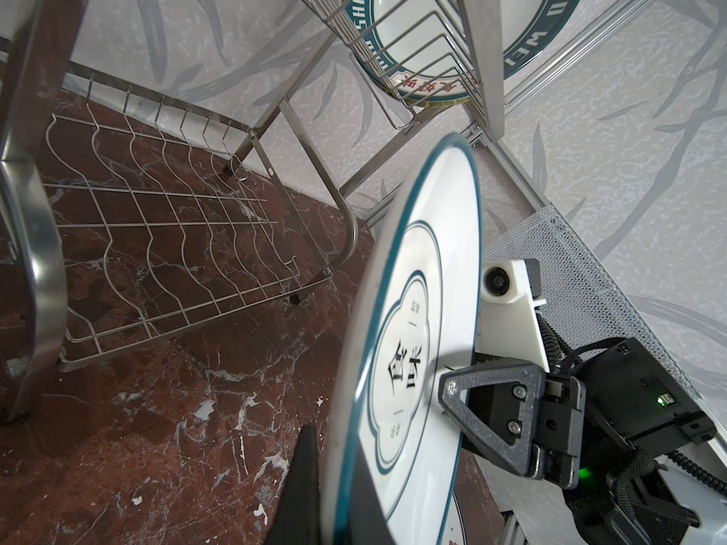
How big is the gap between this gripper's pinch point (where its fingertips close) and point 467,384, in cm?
11.6

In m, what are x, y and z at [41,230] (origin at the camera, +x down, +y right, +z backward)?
(-0.017, -0.140, -0.121)

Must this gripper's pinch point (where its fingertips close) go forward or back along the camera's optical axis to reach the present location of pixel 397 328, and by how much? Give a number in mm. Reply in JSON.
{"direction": "forward", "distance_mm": 44}

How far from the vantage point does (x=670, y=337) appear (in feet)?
1.957

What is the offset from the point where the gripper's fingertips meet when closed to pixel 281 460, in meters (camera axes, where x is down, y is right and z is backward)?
(0.137, -0.079, -0.227)

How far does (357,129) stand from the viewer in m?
0.640

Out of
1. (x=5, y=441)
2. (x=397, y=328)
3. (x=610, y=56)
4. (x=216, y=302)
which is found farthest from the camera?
(x=610, y=56)

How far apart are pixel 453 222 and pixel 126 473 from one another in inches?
11.20

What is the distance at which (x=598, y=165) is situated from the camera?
0.670 m

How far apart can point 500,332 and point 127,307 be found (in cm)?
32.7

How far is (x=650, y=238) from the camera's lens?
2.037 feet

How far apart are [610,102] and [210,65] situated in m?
0.764

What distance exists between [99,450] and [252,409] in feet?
0.445

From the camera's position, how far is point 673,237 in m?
0.605

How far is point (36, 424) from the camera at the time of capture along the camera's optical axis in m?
0.190

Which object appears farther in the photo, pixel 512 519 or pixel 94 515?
pixel 512 519

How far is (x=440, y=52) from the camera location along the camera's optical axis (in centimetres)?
28.9

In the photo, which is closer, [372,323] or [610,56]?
[372,323]

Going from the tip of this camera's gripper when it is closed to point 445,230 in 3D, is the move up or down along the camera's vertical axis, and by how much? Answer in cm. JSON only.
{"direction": "up", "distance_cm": 7.2}

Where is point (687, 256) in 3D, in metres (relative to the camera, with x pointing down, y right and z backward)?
(-0.026, 0.572, -0.594)

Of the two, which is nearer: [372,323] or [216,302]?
[372,323]

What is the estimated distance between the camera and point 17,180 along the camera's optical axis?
0.120 meters

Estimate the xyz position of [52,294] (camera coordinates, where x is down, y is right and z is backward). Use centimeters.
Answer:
(0.9, -13.8, -12.4)

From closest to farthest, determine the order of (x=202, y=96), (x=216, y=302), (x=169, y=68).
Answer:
(x=216, y=302) → (x=169, y=68) → (x=202, y=96)

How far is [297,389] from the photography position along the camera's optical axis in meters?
0.385

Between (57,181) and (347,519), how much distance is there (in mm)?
386

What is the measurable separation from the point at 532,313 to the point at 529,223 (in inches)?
17.93
